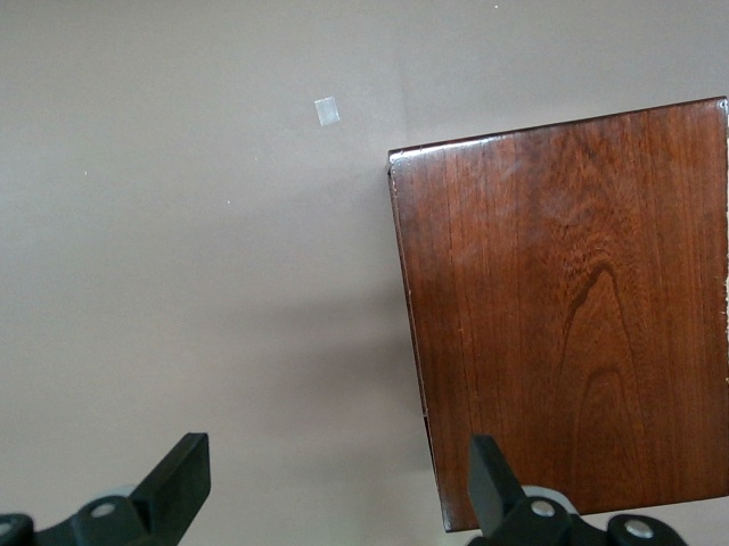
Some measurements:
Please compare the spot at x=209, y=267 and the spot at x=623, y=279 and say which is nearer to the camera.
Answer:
spot at x=623, y=279
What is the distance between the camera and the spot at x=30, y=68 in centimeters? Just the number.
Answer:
52.6
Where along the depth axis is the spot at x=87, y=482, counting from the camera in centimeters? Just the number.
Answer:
63.0
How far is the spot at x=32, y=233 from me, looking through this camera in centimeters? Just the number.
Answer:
56.5
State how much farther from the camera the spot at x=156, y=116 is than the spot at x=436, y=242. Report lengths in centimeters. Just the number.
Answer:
18.4
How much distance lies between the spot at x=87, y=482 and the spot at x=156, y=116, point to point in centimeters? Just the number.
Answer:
52.3
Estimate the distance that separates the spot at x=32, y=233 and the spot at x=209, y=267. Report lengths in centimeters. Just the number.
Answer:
23.2
